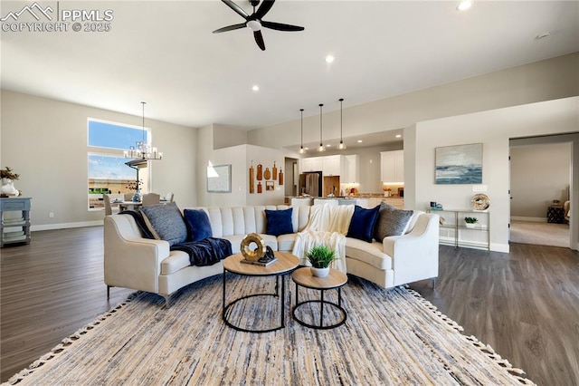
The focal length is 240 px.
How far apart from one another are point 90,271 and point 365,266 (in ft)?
12.5

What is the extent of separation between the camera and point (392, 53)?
3.95 metres

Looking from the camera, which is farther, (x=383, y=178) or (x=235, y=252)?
(x=383, y=178)

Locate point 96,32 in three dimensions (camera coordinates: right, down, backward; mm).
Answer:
(-2785, -2315, -3422)

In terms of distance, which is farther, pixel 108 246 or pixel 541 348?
pixel 108 246

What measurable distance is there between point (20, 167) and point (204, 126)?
4.90 meters

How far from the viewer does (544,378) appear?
1.50 meters

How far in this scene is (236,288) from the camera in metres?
2.84

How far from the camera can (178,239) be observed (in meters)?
2.95

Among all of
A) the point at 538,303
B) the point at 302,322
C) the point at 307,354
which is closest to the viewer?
the point at 307,354

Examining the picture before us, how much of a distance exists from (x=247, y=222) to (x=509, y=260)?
4393 mm

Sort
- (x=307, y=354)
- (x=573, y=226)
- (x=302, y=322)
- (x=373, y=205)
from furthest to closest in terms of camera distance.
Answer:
(x=373, y=205) → (x=573, y=226) → (x=302, y=322) → (x=307, y=354)

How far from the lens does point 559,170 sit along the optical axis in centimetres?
787

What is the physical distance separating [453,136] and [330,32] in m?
3.39

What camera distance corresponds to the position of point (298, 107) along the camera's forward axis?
6.62 meters

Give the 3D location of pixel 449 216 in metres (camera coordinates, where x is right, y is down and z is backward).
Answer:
(3.40, 0.49, -5.06)

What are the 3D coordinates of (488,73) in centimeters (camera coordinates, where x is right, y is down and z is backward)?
(392, -234, -466)

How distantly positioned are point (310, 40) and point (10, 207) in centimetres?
650

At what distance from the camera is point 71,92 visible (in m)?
5.73

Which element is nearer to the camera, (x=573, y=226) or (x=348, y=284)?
(x=348, y=284)

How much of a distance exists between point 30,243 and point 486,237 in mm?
9253

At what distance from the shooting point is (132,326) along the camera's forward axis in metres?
2.03

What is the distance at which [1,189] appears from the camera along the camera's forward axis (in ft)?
15.6
